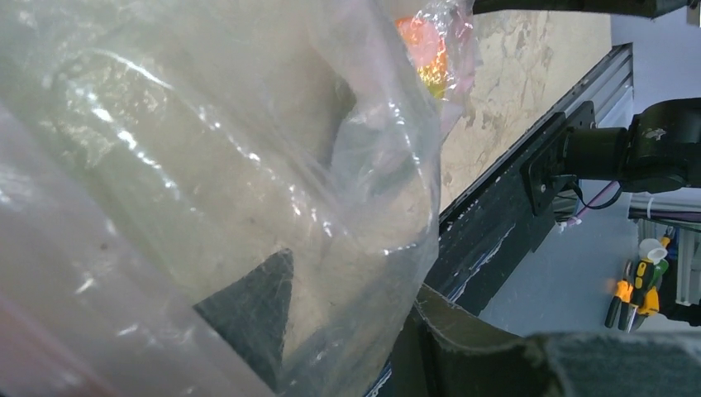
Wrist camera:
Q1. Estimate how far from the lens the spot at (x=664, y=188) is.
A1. It's roughly 36.0 cm from the lens.

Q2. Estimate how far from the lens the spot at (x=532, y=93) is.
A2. It's roughly 40.5 cm from the lens.

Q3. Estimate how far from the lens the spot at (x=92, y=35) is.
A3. It's roughly 15.7 cm from the lens.

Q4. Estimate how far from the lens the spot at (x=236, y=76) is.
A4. It's roughly 19.5 cm from the lens.

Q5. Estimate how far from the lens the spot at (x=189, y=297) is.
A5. It's roughly 18.8 cm from the lens.

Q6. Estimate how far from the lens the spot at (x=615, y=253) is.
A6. It's roughly 65.7 cm from the lens.

